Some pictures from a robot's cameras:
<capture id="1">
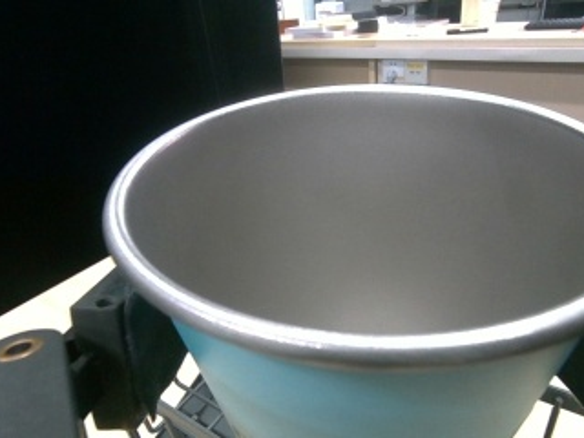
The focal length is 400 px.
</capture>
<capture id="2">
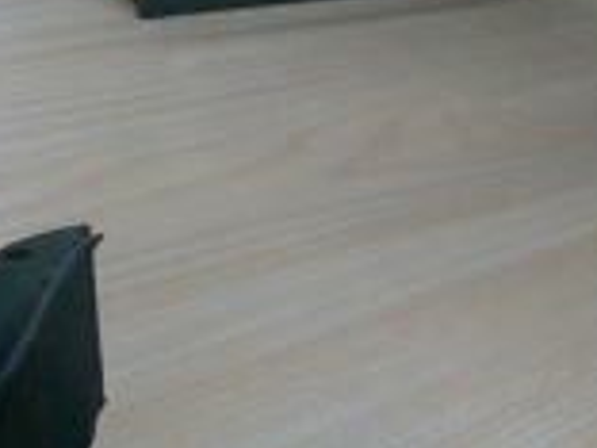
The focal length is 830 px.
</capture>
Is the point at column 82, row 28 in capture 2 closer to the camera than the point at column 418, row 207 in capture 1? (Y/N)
N
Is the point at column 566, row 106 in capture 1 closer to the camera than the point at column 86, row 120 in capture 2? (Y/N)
N
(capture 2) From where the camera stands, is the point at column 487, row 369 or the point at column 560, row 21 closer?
point at column 487, row 369
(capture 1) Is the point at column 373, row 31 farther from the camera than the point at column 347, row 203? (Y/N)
Y
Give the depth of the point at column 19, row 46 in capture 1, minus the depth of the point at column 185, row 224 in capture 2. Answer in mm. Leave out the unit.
726
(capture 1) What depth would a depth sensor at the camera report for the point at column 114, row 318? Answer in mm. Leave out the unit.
69
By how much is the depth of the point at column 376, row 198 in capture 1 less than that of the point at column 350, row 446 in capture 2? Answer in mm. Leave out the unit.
46
